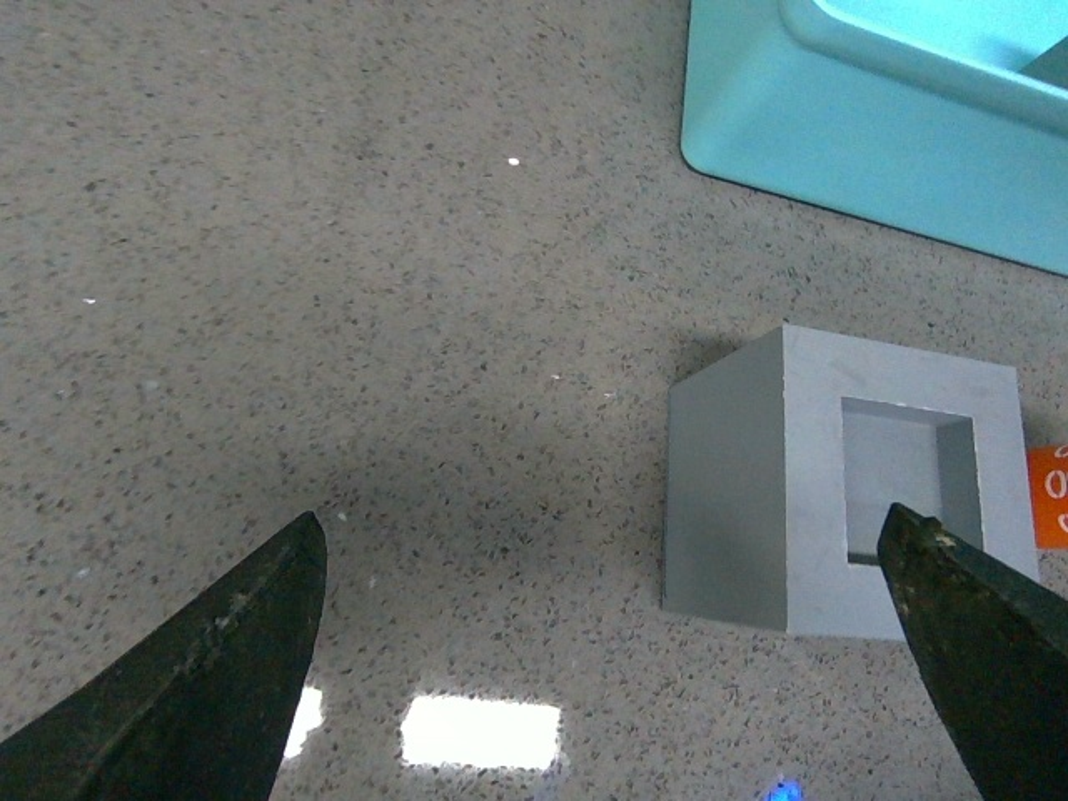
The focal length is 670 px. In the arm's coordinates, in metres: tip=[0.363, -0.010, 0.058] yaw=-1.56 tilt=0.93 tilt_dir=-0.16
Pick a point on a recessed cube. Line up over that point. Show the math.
Recessed cube: at (813, 429)
Where the gripper would land: (460, 613)
Error right in the picture ≈ 0.088 m
Error up in the picture ≈ 0.047 m
Picture right, in the arm's axes = (cos(yaw), sin(yaw)) = (cos(-1.56), sin(-1.56)) = (0.011, -1.000)
Picture up, in the arm's axes = (-sin(yaw), cos(yaw)) = (1.000, 0.011)
Move = error right × picture right + error up × picture up = 0.088 × (0.011, -1.000) + 0.047 × (1.000, 0.011) = (0.048, -0.087) m
Target = tip + move = (0.363, -0.010) + (0.048, -0.087) = (0.411, -0.097) m
Distance to move = √(0.048² + (-0.087)²) = 0.099 m
Lined up already (within 0.02 m)? 0.099 ≥ 0.02, so no
